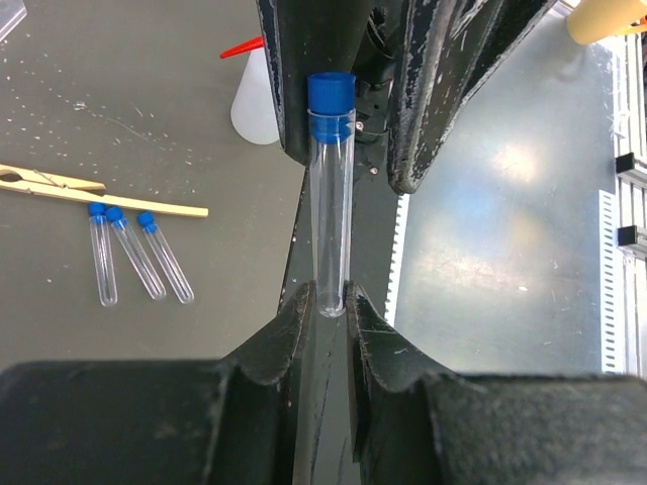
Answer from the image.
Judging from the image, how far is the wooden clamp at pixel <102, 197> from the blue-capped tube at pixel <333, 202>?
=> 0.283 m
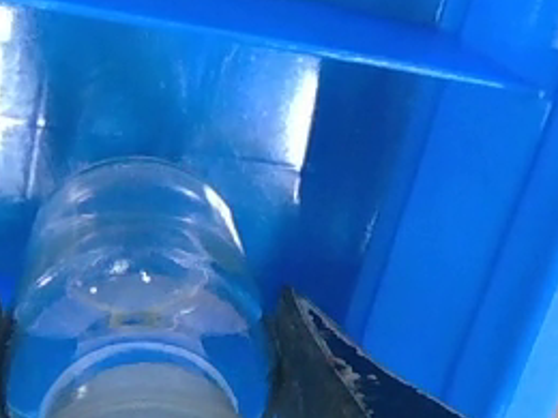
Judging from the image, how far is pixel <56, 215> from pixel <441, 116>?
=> 0.089 m
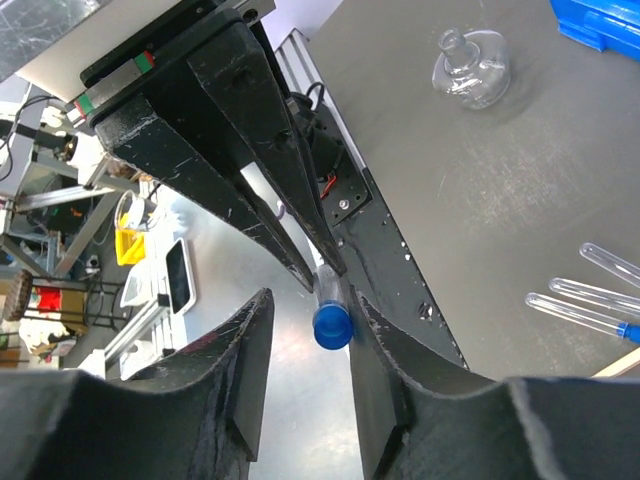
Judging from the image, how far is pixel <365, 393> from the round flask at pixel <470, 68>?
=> 0.384 m
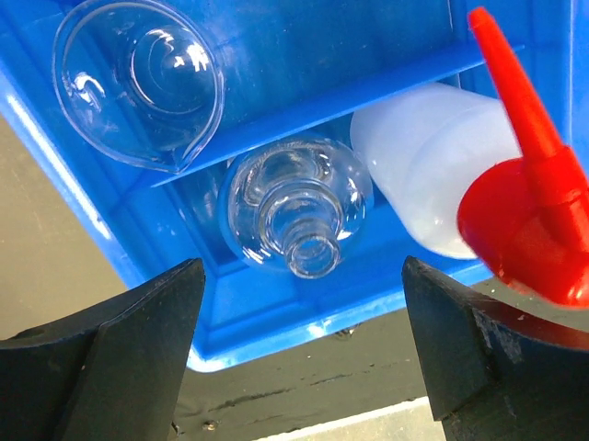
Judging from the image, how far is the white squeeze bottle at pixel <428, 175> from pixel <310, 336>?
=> 0.095 m
